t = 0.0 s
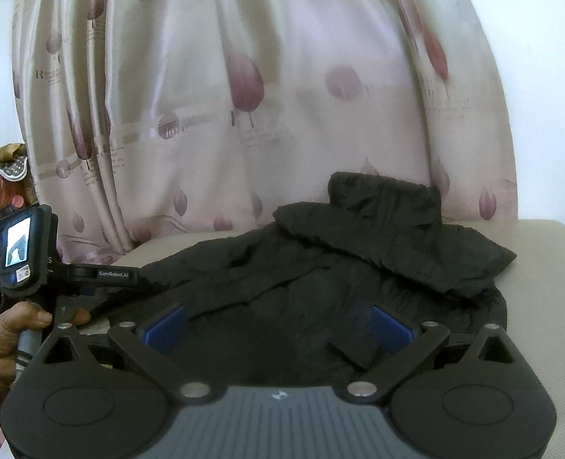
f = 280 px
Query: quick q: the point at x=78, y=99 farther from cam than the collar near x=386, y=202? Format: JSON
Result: {"value": true}
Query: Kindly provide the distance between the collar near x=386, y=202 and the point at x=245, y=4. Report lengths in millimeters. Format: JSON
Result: {"value_mm": 533}
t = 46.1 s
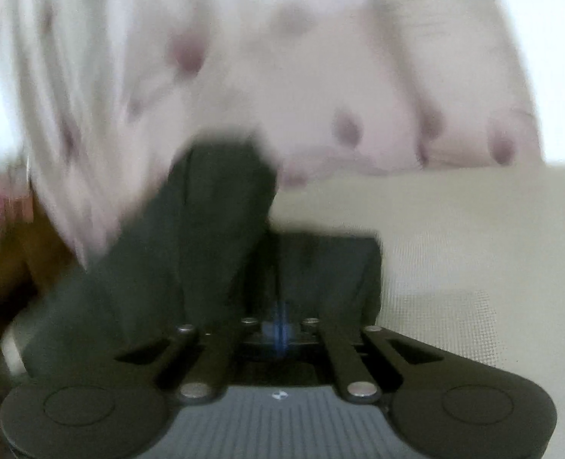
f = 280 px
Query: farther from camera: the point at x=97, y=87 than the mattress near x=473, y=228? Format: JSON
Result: {"value": true}
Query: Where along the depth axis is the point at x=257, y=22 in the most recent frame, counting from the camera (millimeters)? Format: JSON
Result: {"value_mm": 424}
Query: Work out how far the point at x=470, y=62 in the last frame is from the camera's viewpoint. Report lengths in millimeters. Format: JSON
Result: {"value_mm": 326}
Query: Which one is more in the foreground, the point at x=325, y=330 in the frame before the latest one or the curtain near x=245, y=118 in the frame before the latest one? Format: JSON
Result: {"value": "point at x=325, y=330 in the frame before the latest one"}
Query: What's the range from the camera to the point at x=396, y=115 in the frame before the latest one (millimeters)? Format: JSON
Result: {"value_mm": 543}
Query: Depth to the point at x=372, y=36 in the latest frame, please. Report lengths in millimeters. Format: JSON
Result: {"value_mm": 384}
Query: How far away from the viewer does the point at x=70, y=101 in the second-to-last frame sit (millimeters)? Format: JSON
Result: {"value_mm": 664}
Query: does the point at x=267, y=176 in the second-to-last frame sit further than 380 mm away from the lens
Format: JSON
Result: {"value": true}
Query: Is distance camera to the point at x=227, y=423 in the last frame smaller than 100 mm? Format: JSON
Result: {"value": true}
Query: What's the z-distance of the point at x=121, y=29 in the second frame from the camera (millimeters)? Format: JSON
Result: {"value_mm": 510}
